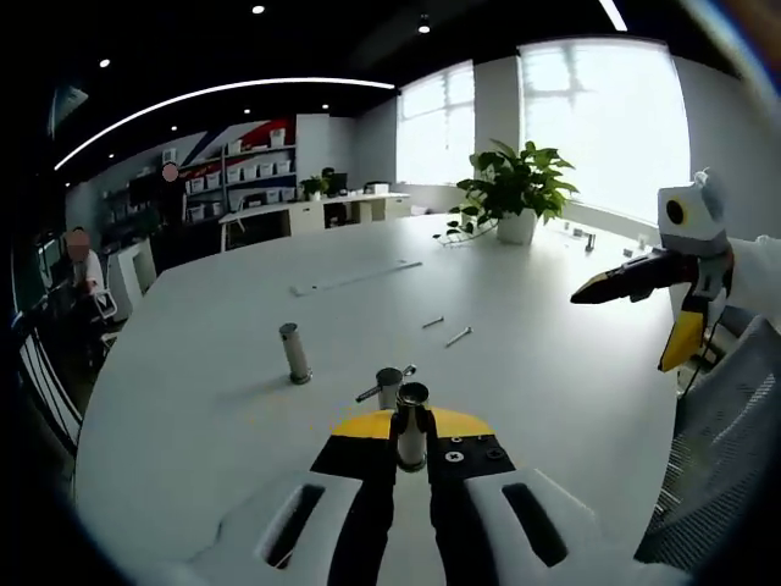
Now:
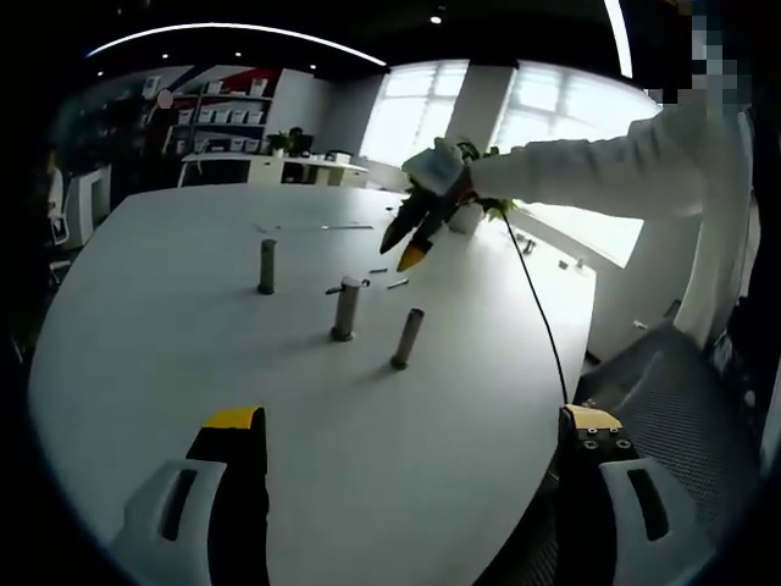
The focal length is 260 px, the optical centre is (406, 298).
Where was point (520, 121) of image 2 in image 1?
[541, 108]
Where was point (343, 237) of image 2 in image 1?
[391, 282]
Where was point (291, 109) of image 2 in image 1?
[316, 151]
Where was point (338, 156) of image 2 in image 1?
[376, 188]
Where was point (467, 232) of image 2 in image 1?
[525, 242]
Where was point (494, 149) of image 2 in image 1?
[530, 144]
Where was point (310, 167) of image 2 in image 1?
[351, 204]
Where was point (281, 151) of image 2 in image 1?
[318, 194]
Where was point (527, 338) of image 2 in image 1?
[617, 371]
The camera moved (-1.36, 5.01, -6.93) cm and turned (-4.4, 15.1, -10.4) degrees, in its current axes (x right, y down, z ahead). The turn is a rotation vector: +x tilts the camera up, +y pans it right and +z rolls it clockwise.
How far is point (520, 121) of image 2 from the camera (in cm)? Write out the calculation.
Same point in image 1: (541, 108)
Lens distortion: too large to triangulate
Depth by eye: about 211.0 cm
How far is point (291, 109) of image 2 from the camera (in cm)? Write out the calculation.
Same point in image 1: (316, 151)
Lens distortion: too large to triangulate
Depth by eye: about 378.4 cm
